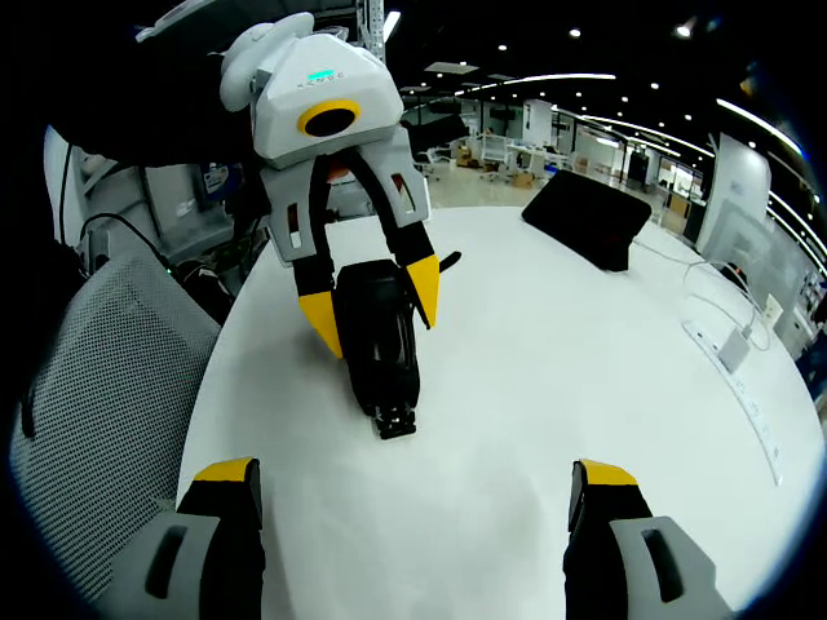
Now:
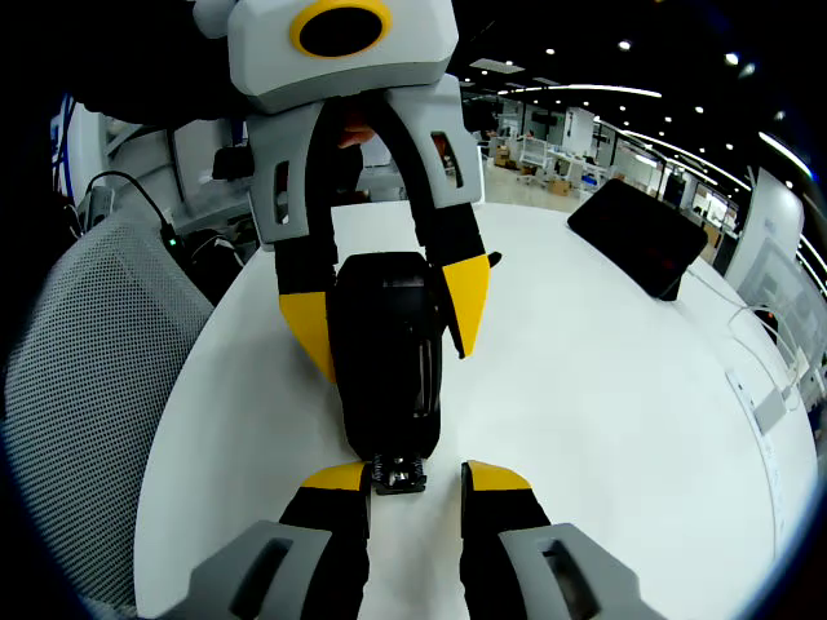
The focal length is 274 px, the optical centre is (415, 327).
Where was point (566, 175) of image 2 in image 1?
[528, 167]
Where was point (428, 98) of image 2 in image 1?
[387, 149]
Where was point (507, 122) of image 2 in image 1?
[466, 121]
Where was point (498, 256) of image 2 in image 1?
[458, 254]
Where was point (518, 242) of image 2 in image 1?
[477, 239]
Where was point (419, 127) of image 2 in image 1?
[382, 171]
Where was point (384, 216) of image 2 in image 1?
[362, 232]
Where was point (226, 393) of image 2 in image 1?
[247, 388]
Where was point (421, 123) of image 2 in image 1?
[384, 167]
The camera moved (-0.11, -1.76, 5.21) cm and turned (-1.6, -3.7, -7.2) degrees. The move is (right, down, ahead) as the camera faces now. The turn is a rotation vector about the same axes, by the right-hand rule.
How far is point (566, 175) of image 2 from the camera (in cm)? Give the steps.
Match in image 1: (528, 167)
Lens distortion: too large to triangulate
Estimated depth: about 305.4 cm
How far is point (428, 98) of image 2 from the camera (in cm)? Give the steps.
Match in image 1: (387, 149)
Lens distortion: too large to triangulate
Estimated depth: about 8.4 cm
